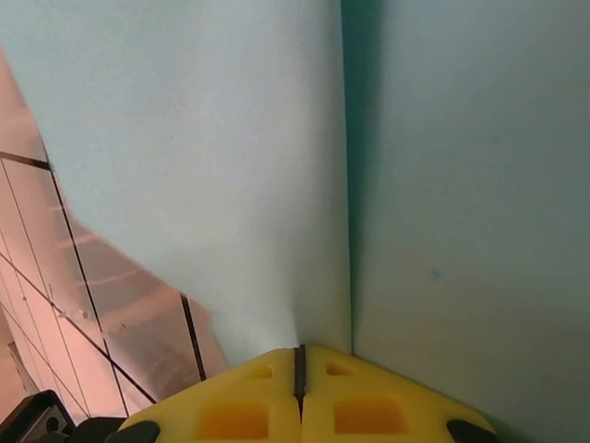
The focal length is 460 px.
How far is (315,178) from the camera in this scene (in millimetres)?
74

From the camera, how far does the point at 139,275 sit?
6.20 inches

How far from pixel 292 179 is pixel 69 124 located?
0.094m

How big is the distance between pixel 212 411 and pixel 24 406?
12.6cm

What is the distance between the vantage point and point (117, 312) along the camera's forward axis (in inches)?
7.59

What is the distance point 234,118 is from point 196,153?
0.017 m

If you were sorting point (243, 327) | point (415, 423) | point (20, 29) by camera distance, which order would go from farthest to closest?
point (20, 29) → point (243, 327) → point (415, 423)

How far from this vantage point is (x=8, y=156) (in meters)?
0.250

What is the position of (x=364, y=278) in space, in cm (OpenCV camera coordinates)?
(1.2, 0.9, 7.7)

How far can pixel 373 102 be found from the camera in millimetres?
63

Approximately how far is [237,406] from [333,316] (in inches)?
0.93

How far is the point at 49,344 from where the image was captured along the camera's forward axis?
365 mm

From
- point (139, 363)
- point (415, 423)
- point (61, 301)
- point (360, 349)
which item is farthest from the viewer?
point (61, 301)

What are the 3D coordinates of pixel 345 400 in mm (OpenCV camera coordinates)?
(8, 28, 71)

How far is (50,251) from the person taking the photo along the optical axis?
250 millimetres

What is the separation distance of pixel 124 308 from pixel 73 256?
0.052m

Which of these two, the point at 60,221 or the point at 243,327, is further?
the point at 60,221

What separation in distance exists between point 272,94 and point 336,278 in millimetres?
33

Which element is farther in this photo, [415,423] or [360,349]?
[360,349]

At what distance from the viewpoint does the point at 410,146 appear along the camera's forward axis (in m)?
0.062

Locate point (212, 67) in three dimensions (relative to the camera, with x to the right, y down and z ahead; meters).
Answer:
(-0.015, -0.028, 0.081)

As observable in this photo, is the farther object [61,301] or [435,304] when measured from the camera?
[61,301]

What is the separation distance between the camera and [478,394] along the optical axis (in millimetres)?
68
